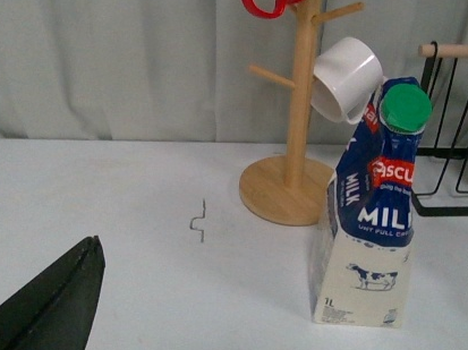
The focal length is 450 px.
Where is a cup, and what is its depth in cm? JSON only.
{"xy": [348, 70], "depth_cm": 46.4}
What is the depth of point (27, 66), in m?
0.548
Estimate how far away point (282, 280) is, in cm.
42.7
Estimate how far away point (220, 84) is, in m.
0.559
